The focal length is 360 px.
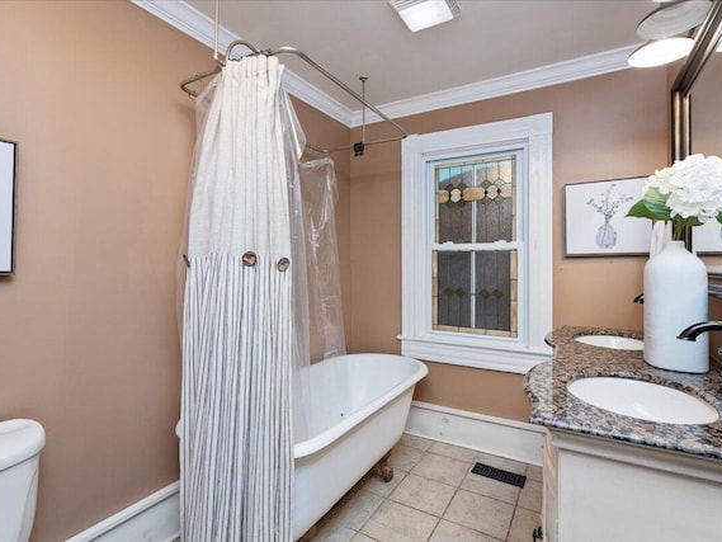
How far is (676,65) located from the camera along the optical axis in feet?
6.29

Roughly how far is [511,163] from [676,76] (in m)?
0.89

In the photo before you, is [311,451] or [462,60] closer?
[311,451]

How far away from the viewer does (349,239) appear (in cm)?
303

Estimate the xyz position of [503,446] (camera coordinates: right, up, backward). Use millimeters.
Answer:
(962, -1190, -2471)

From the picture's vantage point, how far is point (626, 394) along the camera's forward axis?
3.81ft

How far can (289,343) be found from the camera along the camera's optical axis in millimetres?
1368

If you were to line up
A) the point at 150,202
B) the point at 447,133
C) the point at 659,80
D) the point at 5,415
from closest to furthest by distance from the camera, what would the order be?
the point at 5,415, the point at 150,202, the point at 659,80, the point at 447,133

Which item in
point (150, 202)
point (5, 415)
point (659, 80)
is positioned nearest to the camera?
point (5, 415)

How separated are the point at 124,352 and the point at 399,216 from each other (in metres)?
2.02

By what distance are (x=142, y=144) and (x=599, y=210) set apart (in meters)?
2.47

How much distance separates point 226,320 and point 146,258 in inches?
21.8

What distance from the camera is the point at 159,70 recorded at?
64.0 inches

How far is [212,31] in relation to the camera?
1.82 m

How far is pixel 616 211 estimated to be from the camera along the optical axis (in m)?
2.14

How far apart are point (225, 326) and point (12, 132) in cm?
97

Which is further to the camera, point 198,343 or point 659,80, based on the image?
point 659,80

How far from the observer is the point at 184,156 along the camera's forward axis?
172 centimetres

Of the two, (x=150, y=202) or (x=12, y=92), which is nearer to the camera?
(x=12, y=92)

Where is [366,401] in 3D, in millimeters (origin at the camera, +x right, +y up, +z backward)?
(32, -926, -2545)

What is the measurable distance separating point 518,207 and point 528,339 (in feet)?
2.93

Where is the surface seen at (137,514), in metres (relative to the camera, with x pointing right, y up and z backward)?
(-0.97, -1.05, -1.52)

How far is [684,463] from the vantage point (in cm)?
75
